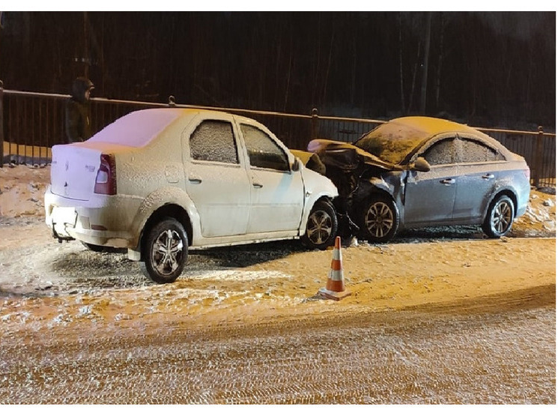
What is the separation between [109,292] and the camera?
4495 millimetres

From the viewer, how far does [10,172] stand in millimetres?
7017

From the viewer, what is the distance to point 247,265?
5605 millimetres

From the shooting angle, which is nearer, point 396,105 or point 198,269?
point 198,269

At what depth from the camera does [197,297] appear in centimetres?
450

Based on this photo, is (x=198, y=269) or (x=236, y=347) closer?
(x=236, y=347)

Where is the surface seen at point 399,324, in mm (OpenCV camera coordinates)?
(976, 928, 4169)

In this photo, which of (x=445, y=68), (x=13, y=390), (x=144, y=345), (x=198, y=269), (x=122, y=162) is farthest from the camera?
(x=445, y=68)

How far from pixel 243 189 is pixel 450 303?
2.26 metres

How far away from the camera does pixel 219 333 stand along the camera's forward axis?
3822 mm

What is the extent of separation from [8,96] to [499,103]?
27.3 feet

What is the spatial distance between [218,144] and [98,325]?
2.06 metres

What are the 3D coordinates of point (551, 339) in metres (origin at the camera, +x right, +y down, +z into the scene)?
(2.18, 1.03, 4.11)

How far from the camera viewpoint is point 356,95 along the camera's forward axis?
8.77 m

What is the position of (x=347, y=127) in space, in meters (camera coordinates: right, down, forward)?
(1.14, -1.37, 8.61)

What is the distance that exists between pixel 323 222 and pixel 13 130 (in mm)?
4533

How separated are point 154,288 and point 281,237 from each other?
1.65 meters

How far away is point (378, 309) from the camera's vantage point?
451 centimetres

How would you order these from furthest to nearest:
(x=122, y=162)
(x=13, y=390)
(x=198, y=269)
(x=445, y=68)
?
(x=445, y=68) > (x=198, y=269) > (x=122, y=162) > (x=13, y=390)

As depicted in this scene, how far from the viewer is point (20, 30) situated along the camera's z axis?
20.6 ft

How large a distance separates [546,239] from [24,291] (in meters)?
7.02

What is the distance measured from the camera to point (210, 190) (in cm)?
488

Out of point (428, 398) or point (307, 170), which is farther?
point (307, 170)
